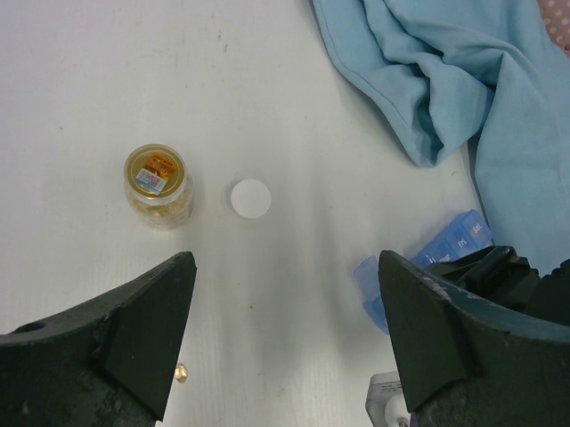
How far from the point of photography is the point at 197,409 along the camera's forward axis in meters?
0.289

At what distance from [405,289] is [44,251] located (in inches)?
11.59

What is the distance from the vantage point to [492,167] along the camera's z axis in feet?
1.320

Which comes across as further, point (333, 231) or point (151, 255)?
point (333, 231)

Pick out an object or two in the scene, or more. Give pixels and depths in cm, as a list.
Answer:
- blue cloth [445,80]: 37.3 cm
- white cap [250,198]: 33.9 cm

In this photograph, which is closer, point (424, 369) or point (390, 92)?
point (424, 369)

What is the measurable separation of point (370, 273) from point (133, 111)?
0.273 meters

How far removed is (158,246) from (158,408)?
217 millimetres

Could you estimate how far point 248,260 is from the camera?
32.6 cm

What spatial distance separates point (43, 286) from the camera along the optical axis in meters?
0.278

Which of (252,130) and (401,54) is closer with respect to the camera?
(252,130)

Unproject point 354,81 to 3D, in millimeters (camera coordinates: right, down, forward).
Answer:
(71, -146, 384)

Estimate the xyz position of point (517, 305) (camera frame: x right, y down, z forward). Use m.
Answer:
(0.145, 0.059, 0.220)

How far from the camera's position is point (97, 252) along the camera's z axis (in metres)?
0.294

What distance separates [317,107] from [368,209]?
0.125 meters

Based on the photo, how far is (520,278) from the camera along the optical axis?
23.2 cm

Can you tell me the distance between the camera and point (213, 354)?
0.989ft

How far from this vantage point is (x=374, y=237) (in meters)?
0.367
